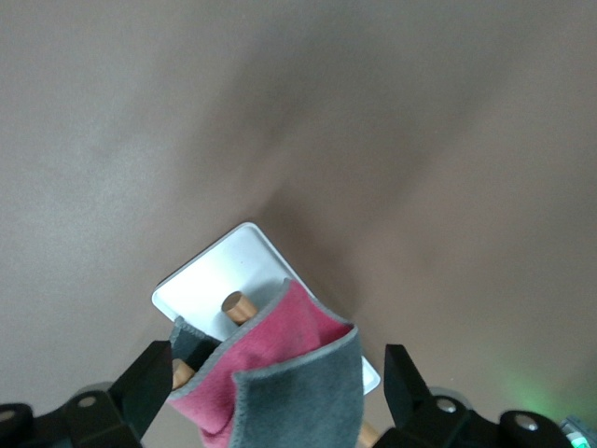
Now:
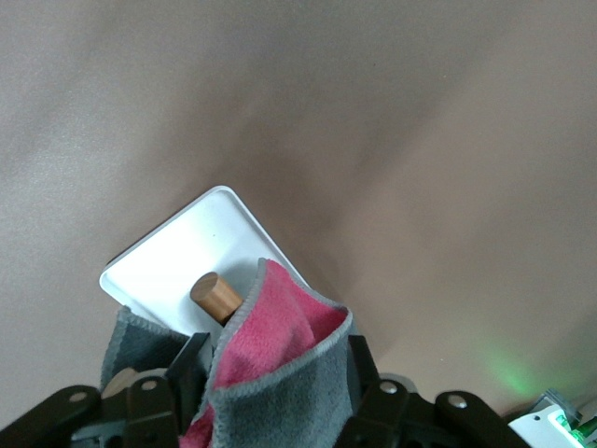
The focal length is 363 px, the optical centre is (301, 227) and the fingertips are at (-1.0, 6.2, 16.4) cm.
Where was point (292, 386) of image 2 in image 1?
[296, 376]
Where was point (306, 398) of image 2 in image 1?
[308, 388]
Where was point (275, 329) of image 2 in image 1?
[284, 332]
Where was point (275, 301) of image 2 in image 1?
[288, 312]
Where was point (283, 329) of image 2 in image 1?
[291, 333]
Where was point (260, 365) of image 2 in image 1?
[270, 356]
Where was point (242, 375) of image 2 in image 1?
[257, 363]
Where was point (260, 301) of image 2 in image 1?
[276, 310]
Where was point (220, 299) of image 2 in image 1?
[243, 311]
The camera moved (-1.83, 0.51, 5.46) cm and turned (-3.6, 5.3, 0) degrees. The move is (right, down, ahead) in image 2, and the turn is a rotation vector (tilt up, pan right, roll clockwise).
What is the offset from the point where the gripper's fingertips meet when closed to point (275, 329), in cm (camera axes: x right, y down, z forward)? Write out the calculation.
Match in image 1: (284, 332)
Lens distortion: small
Without the rotation = (284, 332) rotated by (3.6, -5.3, 0) degrees = (251, 308)
Shift in x = 251 - 275 = -24 px
Pixels from centre = 251 - 301 = -50 px
Depth = (focal length * move right - pixels from centre * move ahead) / shift = (363 * (-1.83) - (-50) * 5.46) / (-24) = (-664.29 - (-273)) / (-24) = -391.29 / (-24) = 16.3 cm
Right of the camera = (x - centre x) * depth / focal length = (275 - 301) * 16.3 / 363 = -1.2 cm
Down from the camera = (y - centre y) * depth / focal length = (329 - 227) * 16.3 / 363 = 4.6 cm
Offset = (right, down, depth) - fingertips = (-1.2, 4.6, 16.3) - (-1.0, 6.2, 16.4) = (-0.2, -1.6, -0.1) cm
Between the fingers? maybe
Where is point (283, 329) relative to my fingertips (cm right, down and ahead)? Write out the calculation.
Match in image 1: (291, 333)
Lens distortion: small
Without the rotation = (291, 333) rotated by (3.6, -5.3, 0) degrees = (258, 309)
Shift in x = 258 - 283 = -25 px
Pixels from centre = 258 - 301 = -43 px
Depth = (focal length * move right - pixels from centre * move ahead) / shift = (363 * (-1.83) - (-43) * 5.46) / (-25) = (-664.29 - (-234.78)) / (-25) = -429.51 / (-25) = 17.2 cm
Right of the camera = (x - centre x) * depth / focal length = (283 - 301) * 17.2 / 363 = -0.9 cm
Down from the camera = (y - centre y) * depth / focal length = (329 - 227) * 17.2 / 363 = 4.8 cm
Offset = (right, down, depth) - fingertips = (-0.9, 4.8, 17.2) - (-1.0, 6.2, 16.4) = (0.1, -1.4, 0.8) cm
Between the fingers? maybe
